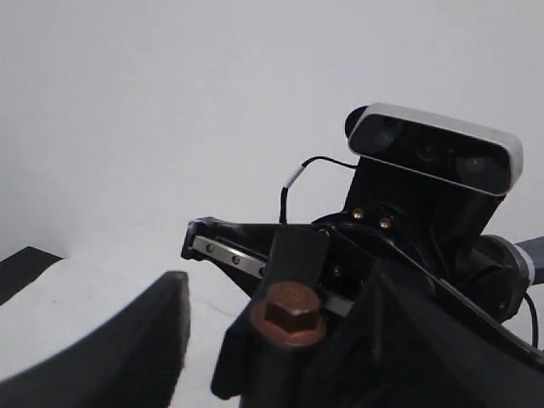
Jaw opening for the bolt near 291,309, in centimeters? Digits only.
1.5
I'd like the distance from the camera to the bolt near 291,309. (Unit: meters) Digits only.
0.112
